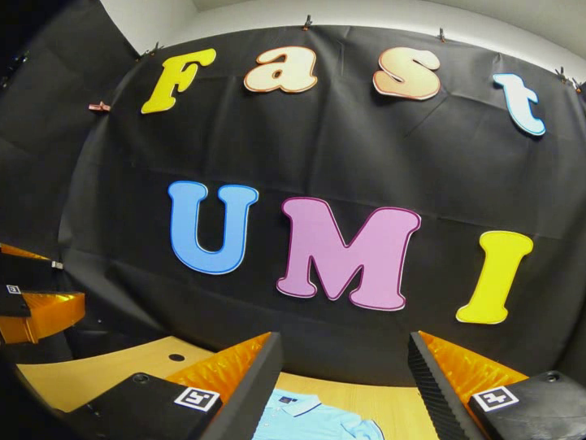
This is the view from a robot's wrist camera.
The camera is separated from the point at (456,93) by 0.560 meters.
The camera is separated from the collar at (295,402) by 0.538 meters.
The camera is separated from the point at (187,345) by 0.786 meters.
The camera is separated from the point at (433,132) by 0.577 meters.
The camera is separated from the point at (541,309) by 0.452 meters.
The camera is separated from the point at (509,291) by 0.497 meters.
